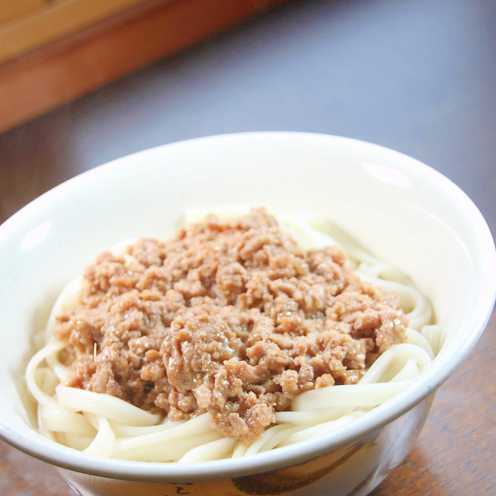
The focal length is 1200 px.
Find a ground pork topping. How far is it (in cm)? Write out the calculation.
Location: (225, 325)
Opposite edges: (55, 332), (404, 315)
Apparent span = √((404 − 55)² + (332 − 315)²) = 349 px
Real span ≈ 12.0 cm
Distance from the camera = focal length × real span ÷ apparent span = 1200 × 12.0 ÷ 349 = 41.3 cm
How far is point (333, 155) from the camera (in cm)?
46.6
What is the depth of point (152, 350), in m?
0.40
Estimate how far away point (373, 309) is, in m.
0.41
